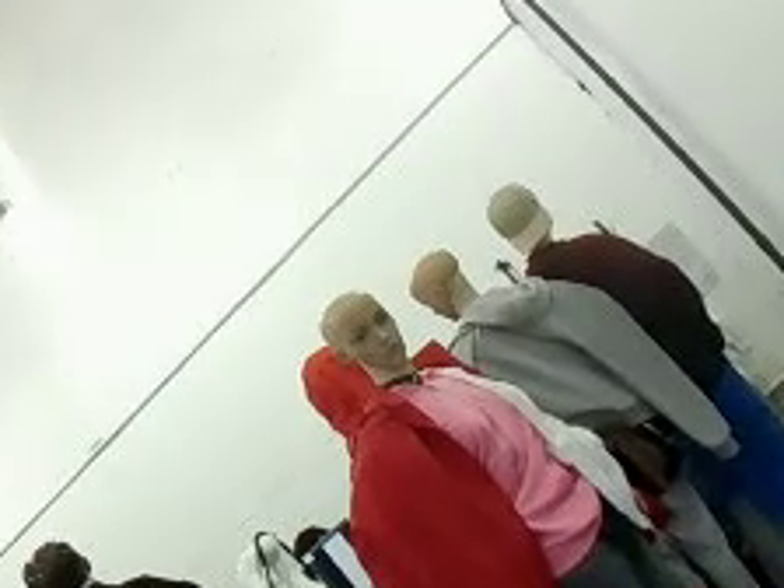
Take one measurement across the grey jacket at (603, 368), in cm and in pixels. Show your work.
Actual size ≈ 80.3 cm
Endpoints: (481, 296), (728, 442)
Size in the image = √((728 − 481)² + (442 − 296)²) = 287 px
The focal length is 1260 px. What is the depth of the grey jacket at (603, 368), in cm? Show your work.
Depth = focal length × actual size / size in the image = 1260 × 80.3 / 287 = 352.5 cm
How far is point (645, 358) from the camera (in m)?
3.348
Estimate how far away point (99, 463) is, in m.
5.908
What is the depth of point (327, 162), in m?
5.332
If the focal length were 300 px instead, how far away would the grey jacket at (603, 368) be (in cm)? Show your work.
Depth = focal length × actual size / size in the image = 300 × 80.3 / 287 = 83.9 cm
